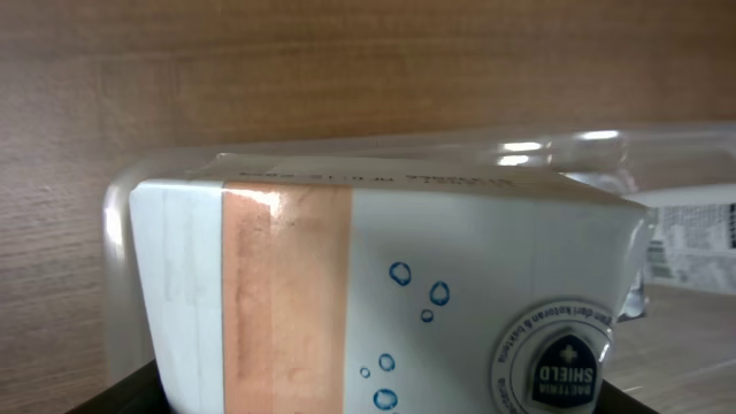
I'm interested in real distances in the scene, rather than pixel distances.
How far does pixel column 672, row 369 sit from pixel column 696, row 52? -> 9.6 inches
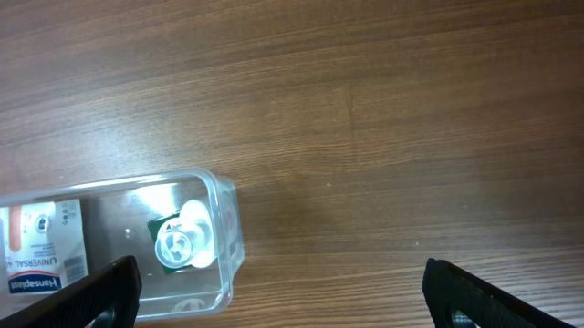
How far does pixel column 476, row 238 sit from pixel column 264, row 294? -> 10.0 inches
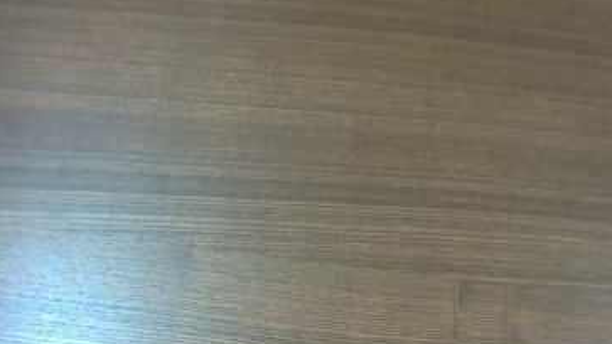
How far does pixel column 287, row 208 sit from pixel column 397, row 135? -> 3.6 inches
